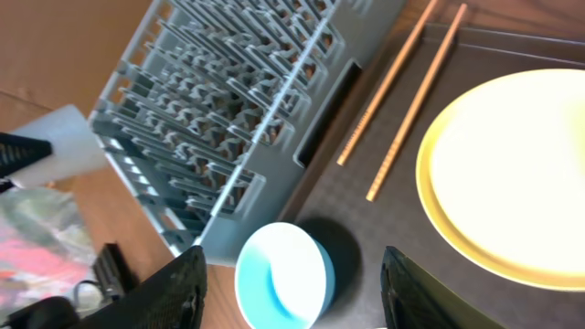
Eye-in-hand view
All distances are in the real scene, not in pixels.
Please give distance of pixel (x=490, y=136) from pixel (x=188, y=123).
approx 47.9cm

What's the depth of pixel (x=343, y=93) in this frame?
It's about 38.7cm away.

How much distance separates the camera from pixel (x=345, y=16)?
Roughly 33.9cm from the viewpoint.

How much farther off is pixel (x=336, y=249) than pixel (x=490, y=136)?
I'd say 5.5cm.

